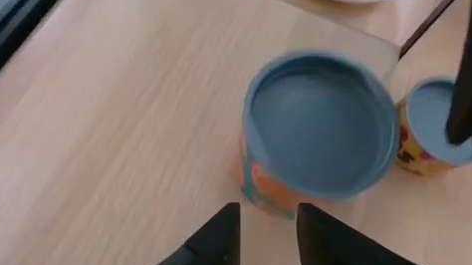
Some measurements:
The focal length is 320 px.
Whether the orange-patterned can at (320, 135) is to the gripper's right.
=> Yes.
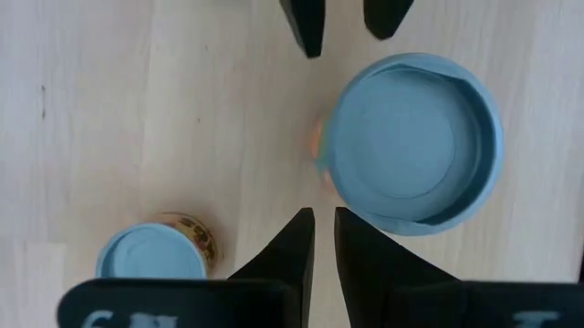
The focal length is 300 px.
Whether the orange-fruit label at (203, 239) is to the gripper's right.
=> No.
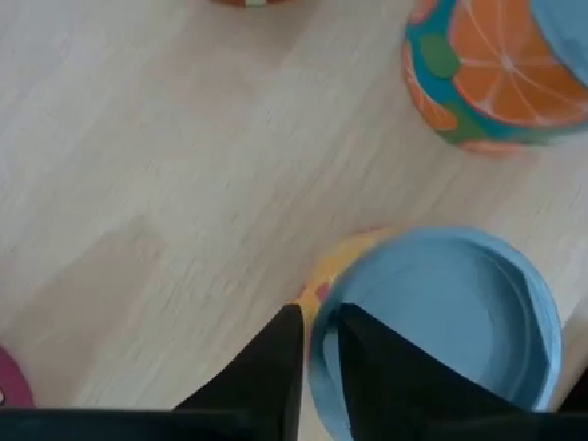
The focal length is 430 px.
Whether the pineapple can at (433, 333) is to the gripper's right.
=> Yes.
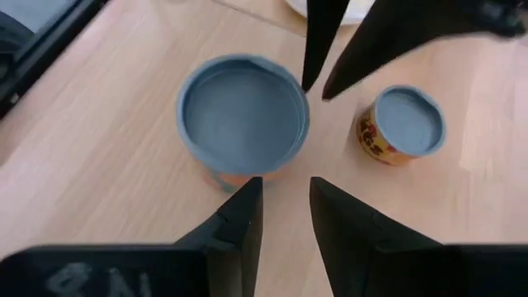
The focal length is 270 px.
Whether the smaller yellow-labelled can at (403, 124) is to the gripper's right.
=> Yes.
